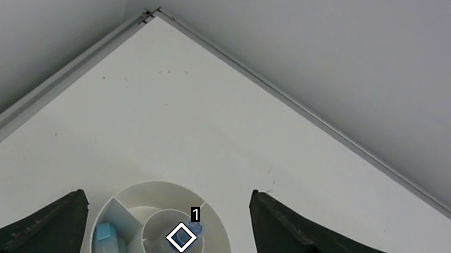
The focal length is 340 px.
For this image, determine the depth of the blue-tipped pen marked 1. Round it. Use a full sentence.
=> The distance between the camera and the blue-tipped pen marked 1 comes out to 30 cm.
